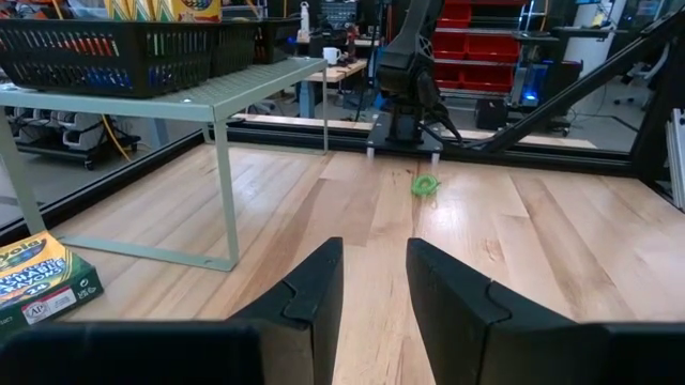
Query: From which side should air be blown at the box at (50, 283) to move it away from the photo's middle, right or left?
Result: right
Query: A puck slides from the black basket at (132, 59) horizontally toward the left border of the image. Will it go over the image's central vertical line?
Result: no
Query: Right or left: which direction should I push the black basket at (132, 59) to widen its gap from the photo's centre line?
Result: left
